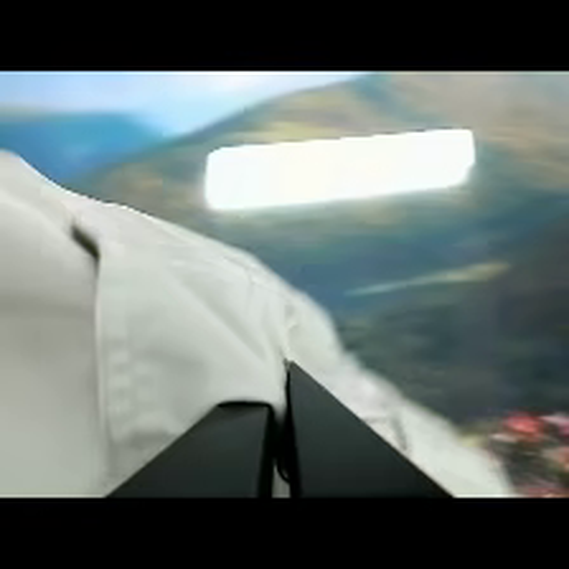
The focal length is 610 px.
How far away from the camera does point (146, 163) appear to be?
0.403 metres

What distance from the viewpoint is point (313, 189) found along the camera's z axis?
41.4 centimetres

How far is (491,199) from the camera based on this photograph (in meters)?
0.427

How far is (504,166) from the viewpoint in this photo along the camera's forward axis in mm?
432

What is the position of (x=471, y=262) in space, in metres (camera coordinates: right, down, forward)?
(0.141, -0.022, 0.417)

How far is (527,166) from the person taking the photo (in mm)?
435

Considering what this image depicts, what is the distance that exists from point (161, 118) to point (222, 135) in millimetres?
42

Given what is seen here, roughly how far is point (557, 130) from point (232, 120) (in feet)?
0.774

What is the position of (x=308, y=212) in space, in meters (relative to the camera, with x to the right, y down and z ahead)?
(0.029, -0.055, 0.410)

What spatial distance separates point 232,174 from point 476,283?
181 millimetres

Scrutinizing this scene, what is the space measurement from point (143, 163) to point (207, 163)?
4.2 cm

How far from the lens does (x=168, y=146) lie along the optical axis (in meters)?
0.407

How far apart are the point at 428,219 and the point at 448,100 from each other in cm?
9.2

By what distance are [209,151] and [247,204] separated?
0.045 metres

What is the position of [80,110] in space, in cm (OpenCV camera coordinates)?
(-12.2, -12.2, 40.3)

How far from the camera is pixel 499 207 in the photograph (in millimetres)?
427

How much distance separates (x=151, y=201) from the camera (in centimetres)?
39.9

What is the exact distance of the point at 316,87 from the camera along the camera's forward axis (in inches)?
16.87
